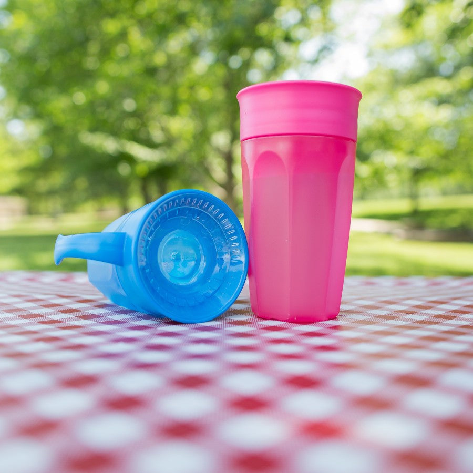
<question>Find the real distance, not the image one, between the translucent pink plastic near (298, 203) and the blue sippy cup near (167, 257). A rough figure will do. Spell it out.</question>
<answer>Nine centimetres</answer>
<question>Find the real distance, not the image one, between the spot at (164, 245) and the pink cup lid near (298, 109). A rough figure will do. Spell it out.</question>
<answer>Twelve centimetres</answer>
<question>Find the real distance, not the image one, between the pink cup rim near (296, 83) and the cup handle near (91, 247). A rough figure will do. Spell it out.</question>
<answer>Sixteen centimetres</answer>
<question>Find the real distance, not the image one, between the spot at (338, 188) and the spot at (305, 173). A rough figure will do. Spell it out.</question>
<answer>Three centimetres</answer>
<question>Are the camera and the blue sippy cup near (167, 257) separated by more than 100 centimetres? (Y/N)</question>
<answer>N</answer>
<question>does the pink cup lid near (298, 109) exceed 30 centimetres in distance from the camera
(Y/N)</question>
<answer>Y</answer>
